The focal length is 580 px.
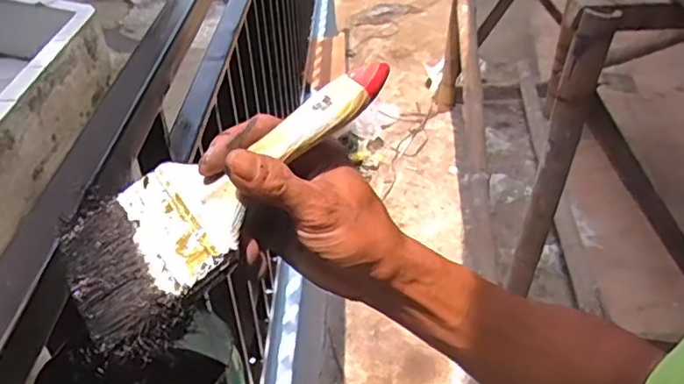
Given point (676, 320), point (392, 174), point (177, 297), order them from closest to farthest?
point (177, 297), point (676, 320), point (392, 174)

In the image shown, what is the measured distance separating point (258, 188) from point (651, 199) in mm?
1378

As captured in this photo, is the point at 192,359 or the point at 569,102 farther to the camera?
the point at 569,102

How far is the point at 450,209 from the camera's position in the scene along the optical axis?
224.3 centimetres

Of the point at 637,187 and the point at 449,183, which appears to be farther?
the point at 449,183

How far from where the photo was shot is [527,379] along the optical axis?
1.314ft

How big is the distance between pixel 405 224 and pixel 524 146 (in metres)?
0.774

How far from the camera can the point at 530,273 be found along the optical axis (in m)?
1.553

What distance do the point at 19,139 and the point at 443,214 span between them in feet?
5.852

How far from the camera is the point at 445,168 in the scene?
2.567 metres

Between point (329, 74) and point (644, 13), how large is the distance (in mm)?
1443

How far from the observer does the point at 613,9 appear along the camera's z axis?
107.3 centimetres

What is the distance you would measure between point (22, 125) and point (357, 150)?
1439mm

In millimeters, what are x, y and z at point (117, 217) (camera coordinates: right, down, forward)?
(-123, 14, 320)

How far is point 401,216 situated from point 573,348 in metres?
1.871

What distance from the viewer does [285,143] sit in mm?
318

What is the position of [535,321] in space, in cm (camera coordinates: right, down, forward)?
(13.1, 8.7, 39.3)

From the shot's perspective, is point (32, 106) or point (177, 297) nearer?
point (177, 297)

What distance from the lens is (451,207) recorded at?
2.266 metres

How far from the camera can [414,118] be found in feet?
9.226

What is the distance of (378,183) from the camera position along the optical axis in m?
2.413

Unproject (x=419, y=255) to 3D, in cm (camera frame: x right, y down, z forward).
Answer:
(4.8, 3.9, 35.7)

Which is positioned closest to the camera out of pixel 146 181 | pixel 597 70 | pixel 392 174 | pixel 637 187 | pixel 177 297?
pixel 177 297
